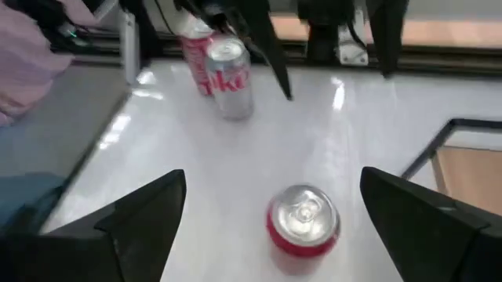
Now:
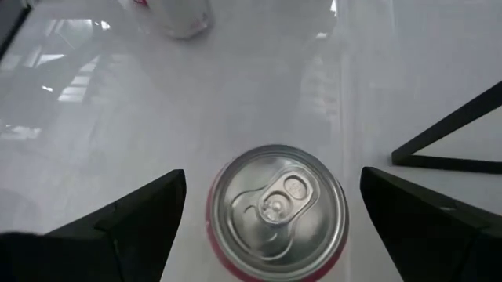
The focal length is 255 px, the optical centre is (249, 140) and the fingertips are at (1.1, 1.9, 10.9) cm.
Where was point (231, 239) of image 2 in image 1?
[281, 227]
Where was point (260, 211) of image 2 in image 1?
[297, 215]
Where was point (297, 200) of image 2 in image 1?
[313, 211]
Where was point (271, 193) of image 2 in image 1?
[302, 207]
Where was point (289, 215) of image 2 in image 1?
[310, 217]
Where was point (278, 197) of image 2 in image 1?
[305, 209]
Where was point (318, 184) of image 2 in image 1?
[323, 204]
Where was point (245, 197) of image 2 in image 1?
[289, 208]
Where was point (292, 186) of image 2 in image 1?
[311, 205]
